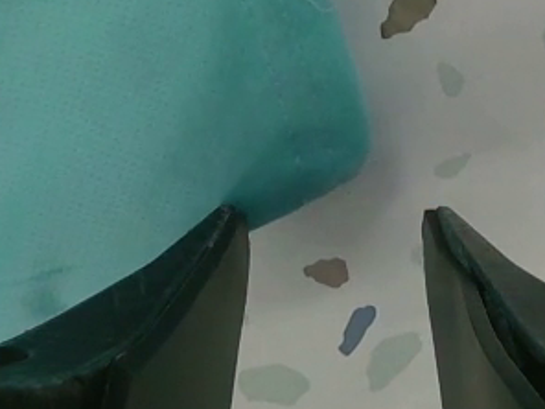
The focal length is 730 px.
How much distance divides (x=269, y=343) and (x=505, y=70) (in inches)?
3.48

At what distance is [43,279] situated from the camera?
16.9 cm

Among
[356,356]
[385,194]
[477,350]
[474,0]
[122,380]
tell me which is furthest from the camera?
[356,356]

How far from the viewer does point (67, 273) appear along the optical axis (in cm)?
16.9

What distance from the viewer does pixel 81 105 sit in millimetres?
150

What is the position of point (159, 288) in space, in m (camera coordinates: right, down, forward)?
(-0.015, 0.011, 0.103)

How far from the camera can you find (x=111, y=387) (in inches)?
2.71

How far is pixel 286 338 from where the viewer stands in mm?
186

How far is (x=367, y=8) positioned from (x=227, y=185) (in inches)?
1.91

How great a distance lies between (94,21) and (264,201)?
2.06 inches

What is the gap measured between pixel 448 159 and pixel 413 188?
0.035 ft

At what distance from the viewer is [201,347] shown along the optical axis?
0.107 meters

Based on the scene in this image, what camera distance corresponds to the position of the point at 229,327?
12.9 centimetres

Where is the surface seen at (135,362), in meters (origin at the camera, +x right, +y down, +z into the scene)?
(-0.014, 0.016, 0.077)

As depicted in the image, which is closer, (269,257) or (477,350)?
(477,350)

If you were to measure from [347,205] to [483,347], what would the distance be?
0.079 metres

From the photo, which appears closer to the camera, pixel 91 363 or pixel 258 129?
pixel 91 363

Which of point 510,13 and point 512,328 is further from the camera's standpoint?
point 510,13

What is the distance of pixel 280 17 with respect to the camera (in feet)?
0.462

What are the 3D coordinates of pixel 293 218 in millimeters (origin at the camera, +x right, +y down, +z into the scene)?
(5, 3, 168)

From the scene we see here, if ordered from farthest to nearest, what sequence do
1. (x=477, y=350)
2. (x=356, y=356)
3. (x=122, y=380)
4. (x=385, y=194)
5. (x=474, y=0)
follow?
(x=356, y=356)
(x=385, y=194)
(x=474, y=0)
(x=477, y=350)
(x=122, y=380)

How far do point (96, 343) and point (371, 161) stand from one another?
0.301 ft

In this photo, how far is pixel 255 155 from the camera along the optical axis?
0.513ft
